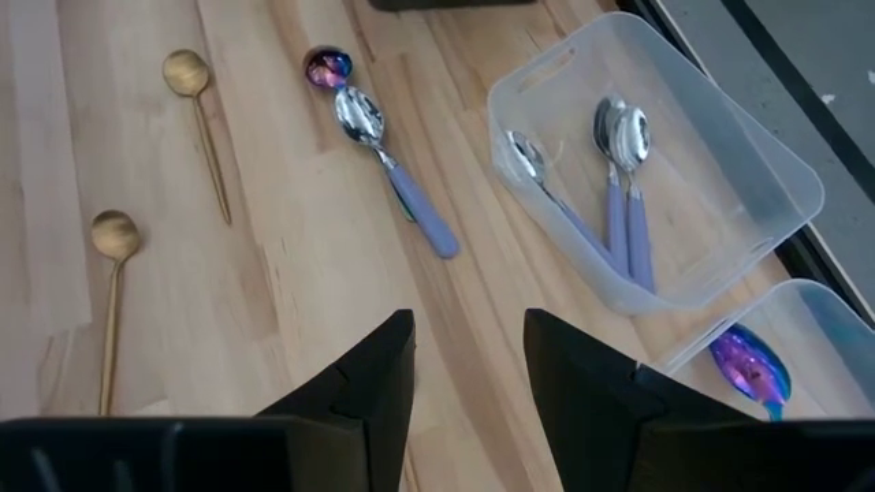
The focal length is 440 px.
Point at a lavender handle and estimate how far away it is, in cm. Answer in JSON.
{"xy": [435, 230], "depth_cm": 35.3}
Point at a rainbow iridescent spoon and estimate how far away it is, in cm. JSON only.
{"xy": [755, 371], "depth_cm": 30.2}
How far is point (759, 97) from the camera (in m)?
1.365
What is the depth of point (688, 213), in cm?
36.0
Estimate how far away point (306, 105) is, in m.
0.401
